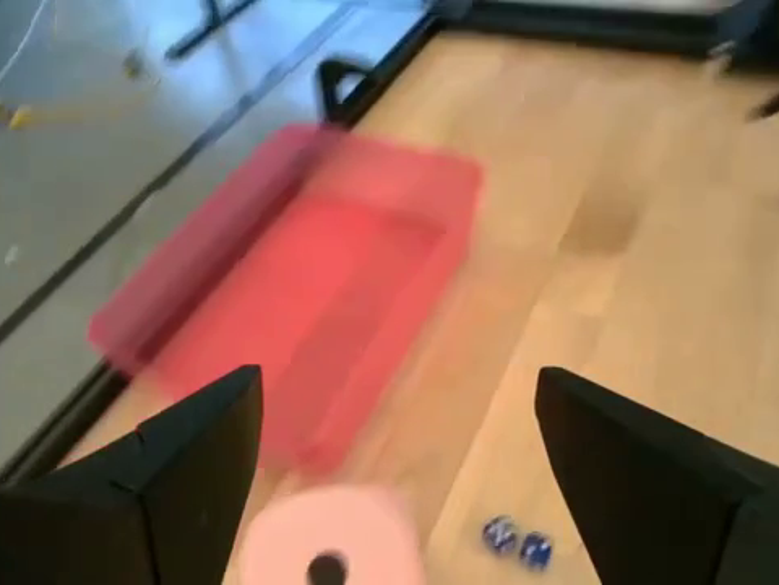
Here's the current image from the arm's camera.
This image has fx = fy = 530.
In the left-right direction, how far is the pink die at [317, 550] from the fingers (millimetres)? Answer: Left: 23 millimeters.
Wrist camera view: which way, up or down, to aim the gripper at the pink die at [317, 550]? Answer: Down.
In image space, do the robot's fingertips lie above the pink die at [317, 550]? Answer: Yes.
